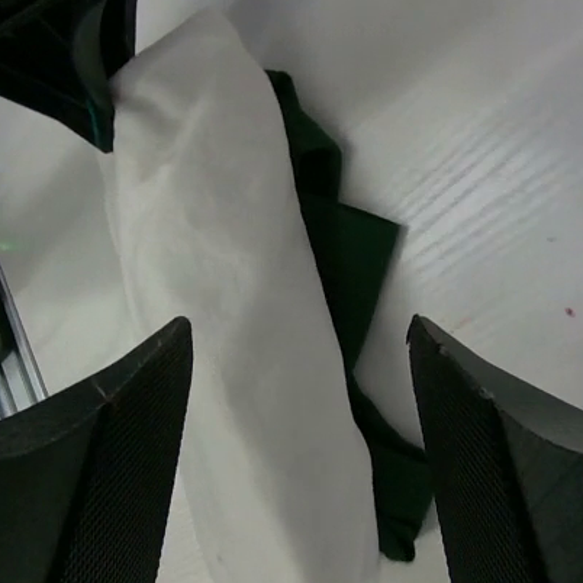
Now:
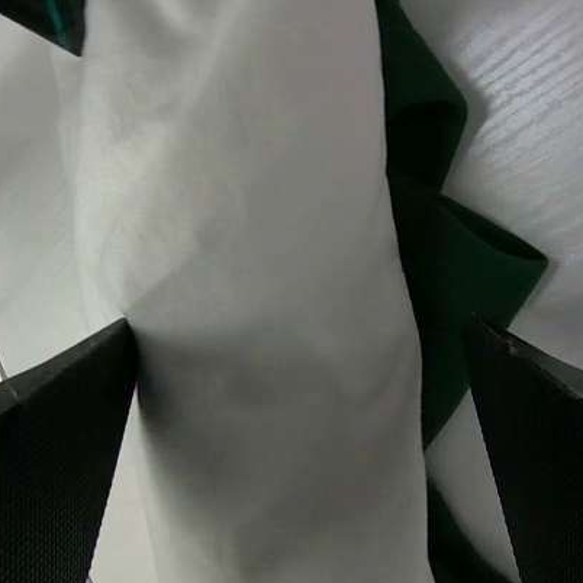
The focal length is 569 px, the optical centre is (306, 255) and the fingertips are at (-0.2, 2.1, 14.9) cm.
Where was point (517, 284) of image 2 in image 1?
[384, 239]
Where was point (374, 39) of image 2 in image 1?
[279, 119]
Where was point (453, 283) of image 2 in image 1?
[343, 246]
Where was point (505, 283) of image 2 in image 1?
[376, 239]
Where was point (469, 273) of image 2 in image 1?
[351, 238]
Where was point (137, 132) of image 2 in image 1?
[153, 173]
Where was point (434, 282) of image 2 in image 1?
[333, 248]
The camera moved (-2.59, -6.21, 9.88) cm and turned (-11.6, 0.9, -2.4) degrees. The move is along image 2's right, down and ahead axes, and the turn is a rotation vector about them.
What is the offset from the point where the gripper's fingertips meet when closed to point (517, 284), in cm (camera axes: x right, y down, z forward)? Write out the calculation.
Same point in image 1: (384, 239)
Lens distortion: small
Without the rotation = (384, 239) rotated by (11.6, -0.9, 2.4) degrees = (380, 125)
Shift in y = 125 - 284 = -159 px
Pixels from centre = 125 - 255 = -130 px
Depth = (focal length * move down - pixels from centre * move ahead) / shift = (569 * (-6.21) - (-130) * 9.88) / (-159) = (-3533.49 - (-1284.4)) / (-159) = -2249.09 / (-159) = 14.1 cm
Right of the camera = (x - centre x) * depth / focal length = (517 - 306) * 14.1 / 569 = 5.2 cm
Down from the camera = (y - centre y) * depth / focal length = (284 - 255) * 14.1 / 569 = 0.7 cm
Offset = (right, down, depth) - fingertips = (5.2, 0.7, 14.1) - (-0.2, 2.1, 14.9) = (5.4, -1.4, -0.8) cm
Is that point where the fingertips would close? no
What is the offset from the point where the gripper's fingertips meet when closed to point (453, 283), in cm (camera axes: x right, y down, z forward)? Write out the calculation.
Same point in image 1: (343, 246)
Lens distortion: small
Without the rotation = (343, 246) rotated by (11.6, -0.9, 2.4) degrees = (338, 130)
Shift in y = 130 - 283 = -153 px
Pixels from centre = 130 - 255 = -125 px
Depth = (focal length * move down - pixels from centre * move ahead) / shift = (569 * (-6.21) - (-125) * 9.88) / (-153) = (-3533.49 - (-1235)) / (-153) = -2298.49 / (-153) = 15.0 cm
Right of the camera = (x - centre x) * depth / focal length = (453 - 306) * 15.0 / 569 = 3.9 cm
Down from the camera = (y - centre y) * depth / focal length = (283 - 255) * 15.0 / 569 = 0.7 cm
Offset = (right, down, depth) - fingertips = (3.9, 0.7, 15.0) - (-0.2, 2.1, 14.9) = (4.1, -1.4, 0.1) cm
Is that point where the fingertips would close? maybe
